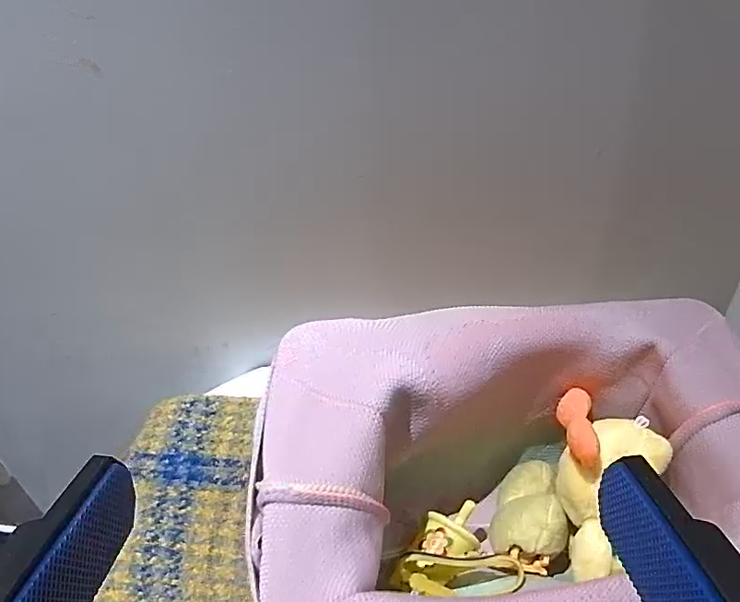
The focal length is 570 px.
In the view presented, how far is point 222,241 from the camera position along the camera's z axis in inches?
17.31

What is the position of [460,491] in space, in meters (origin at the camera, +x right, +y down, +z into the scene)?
(0.064, 0.134, 0.379)

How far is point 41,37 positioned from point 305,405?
1.014 ft

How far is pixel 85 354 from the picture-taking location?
20.27 inches

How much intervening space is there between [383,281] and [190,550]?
10.49 inches

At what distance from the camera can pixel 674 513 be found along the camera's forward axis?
0.08 m

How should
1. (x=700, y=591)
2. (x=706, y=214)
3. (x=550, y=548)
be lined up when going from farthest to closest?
(x=706, y=214), (x=550, y=548), (x=700, y=591)

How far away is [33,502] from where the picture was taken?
71.8 centimetres

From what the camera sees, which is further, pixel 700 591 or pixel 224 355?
pixel 224 355

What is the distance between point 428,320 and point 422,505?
0.13m

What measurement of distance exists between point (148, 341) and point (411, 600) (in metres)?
0.38

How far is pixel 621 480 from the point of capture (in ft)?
0.32

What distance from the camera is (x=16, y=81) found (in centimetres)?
33.3

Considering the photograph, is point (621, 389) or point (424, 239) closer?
point (621, 389)

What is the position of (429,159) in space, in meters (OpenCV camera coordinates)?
(0.044, -0.103, 0.405)

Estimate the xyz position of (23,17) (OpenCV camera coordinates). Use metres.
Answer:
(-0.241, -0.198, 0.303)

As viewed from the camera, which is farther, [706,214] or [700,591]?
[706,214]

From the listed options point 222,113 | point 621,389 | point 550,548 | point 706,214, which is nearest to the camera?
point 550,548

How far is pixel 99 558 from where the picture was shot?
0.09 meters

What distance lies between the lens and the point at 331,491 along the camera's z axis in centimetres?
25.4

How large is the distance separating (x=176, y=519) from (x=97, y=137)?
293 millimetres

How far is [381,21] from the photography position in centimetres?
33.7

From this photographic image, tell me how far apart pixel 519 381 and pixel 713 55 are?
0.30m
